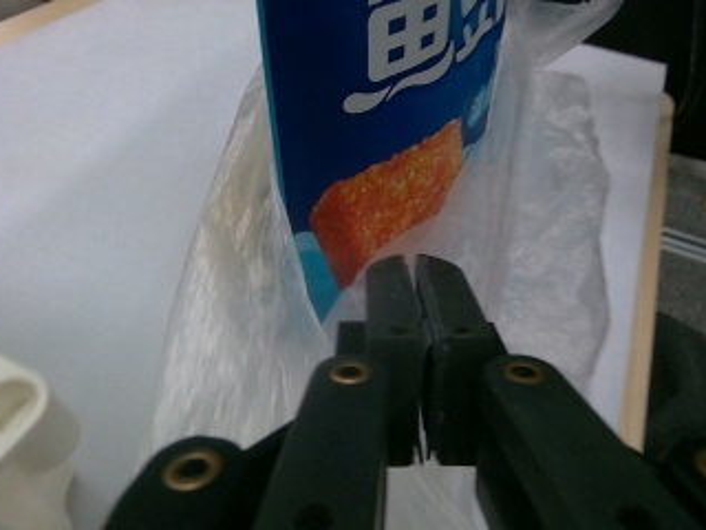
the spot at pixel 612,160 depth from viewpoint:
13.3 in.
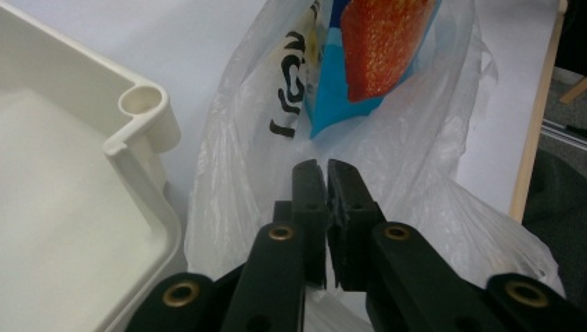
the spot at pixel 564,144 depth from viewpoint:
45.9 in.
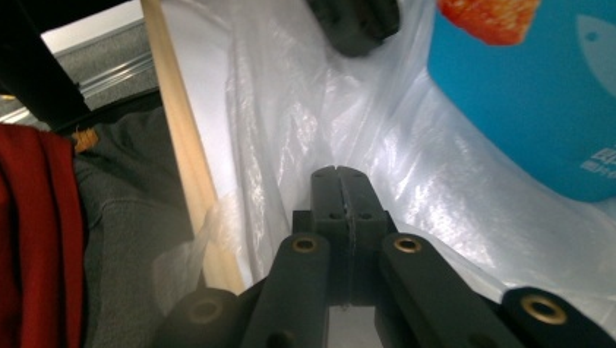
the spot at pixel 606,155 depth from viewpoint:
3.4 in.
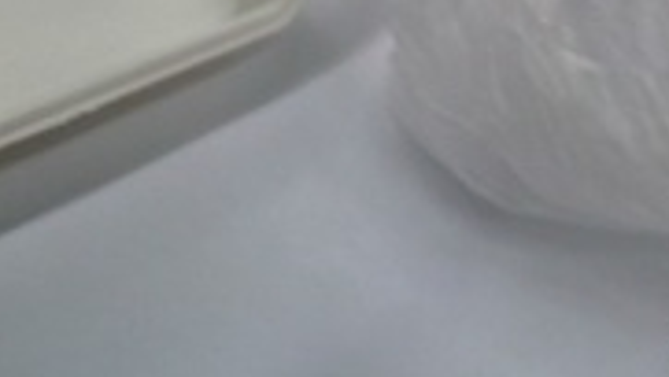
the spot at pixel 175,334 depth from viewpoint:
6.7 in.
